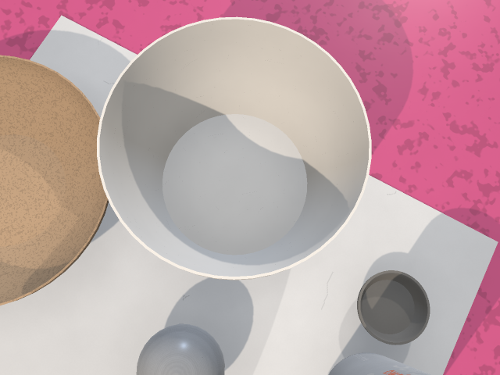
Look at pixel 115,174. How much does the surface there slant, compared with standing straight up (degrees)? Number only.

5

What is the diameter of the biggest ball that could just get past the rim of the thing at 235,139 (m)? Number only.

0.150

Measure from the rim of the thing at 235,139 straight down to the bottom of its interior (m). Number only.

0.101

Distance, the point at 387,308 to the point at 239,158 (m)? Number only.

0.156

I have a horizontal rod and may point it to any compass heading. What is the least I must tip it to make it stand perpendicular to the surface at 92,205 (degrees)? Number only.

52

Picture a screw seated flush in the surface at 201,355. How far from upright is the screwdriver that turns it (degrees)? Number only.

39

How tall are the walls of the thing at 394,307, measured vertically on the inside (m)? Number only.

0.013

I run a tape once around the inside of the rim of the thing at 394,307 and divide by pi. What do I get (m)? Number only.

0.047

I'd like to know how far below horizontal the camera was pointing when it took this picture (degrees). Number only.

77

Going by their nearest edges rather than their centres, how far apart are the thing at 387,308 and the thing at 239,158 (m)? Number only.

0.054

